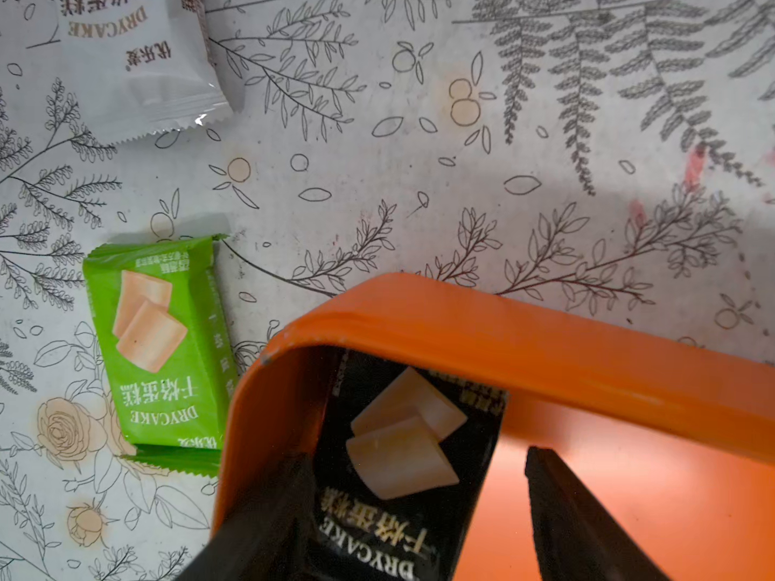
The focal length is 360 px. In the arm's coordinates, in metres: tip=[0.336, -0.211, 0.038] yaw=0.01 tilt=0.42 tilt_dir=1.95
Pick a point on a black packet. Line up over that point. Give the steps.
Black packet: pixel (376, 539)
Spot straight below the gripper: (410, 463)
Offset right in the image: about -0.007 m
Offset up in the image: about -0.014 m
Image right, in the arm's axes = (cos(yaw), sin(yaw)) = (cos(0.01), sin(0.01)) = (1.000, 0.010)
Image up, in the arm's axes = (-sin(yaw), cos(yaw)) = (-0.010, 1.000)
Move = offset right * image right + offset up * image up = -0.007 * (1.000, 0.010) + (-0.014) * (-0.010, 1.000) = (-0.007, -0.014) m
New position = tip + move = (0.336, -0.211) + (-0.007, -0.014) = (0.329, -0.225) m
Distance to move = sqrt((-0.007)^2 + (-0.014)^2) = 0.016 m
Lined up before moving (within 0.02 m)? 0.016 < 0.02, so yes
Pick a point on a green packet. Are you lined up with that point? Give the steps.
Green packet: pixel (156, 308)
Spot straight below the gripper: (410, 463)
Offset right in the image: about -0.088 m
Offset up in the image: about 0.033 m
Image right, in the arm's axes = (cos(yaw), sin(yaw)) = (cos(0.01), sin(0.01)) = (1.000, 0.010)
Image up, in the arm's axes = (-sin(yaw), cos(yaw)) = (-0.010, 1.000)
Move = offset right * image right + offset up * image up = -0.088 * (1.000, 0.010) + 0.033 * (-0.010, 1.000) = (-0.088, 0.032) m
New position = tip + move = (0.336, -0.211) + (-0.088, 0.032) = (0.248, -0.179) m
Distance to move = sqrt((-0.088)^2 + 0.032^2) = 0.094 m
Lined up (within 0.02 m)? 0.094 >= 0.02, so no
